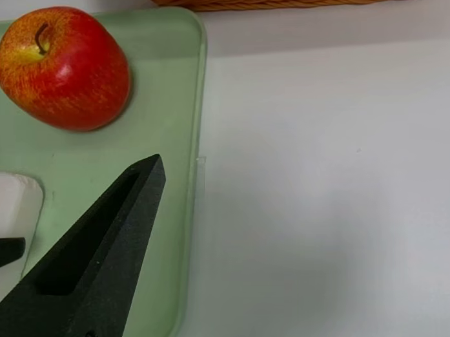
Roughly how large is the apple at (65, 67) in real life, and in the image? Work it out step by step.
Real size ~ 7.5 cm
Edges: (39, 119), (91, 16)
Apparent size = sqrt((91 - 39)**2 + (119 - 16)**2) = 115 px
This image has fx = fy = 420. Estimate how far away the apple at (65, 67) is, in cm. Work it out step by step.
Depth = focal length * real size / apparent size = 420 * 7.5 / 115 = 27.4 cm
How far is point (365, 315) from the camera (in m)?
0.249
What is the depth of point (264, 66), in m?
0.318
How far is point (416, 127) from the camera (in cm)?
28.6
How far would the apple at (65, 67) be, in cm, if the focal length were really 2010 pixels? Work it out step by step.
Depth = focal length * real size / apparent size = 2010 * 7.5 / 115 = 131.1 cm
